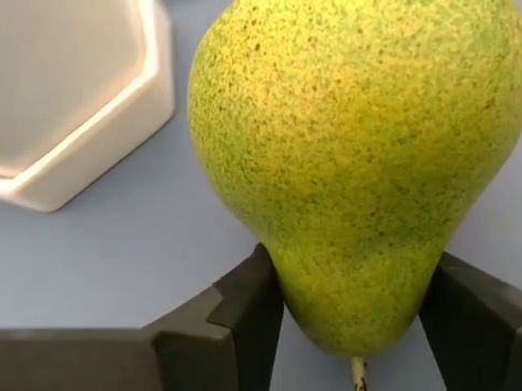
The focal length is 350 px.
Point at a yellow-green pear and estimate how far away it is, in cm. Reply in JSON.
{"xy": [364, 163], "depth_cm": 6.2}
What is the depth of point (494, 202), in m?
0.12
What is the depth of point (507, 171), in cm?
12.7
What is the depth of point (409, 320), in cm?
8.9
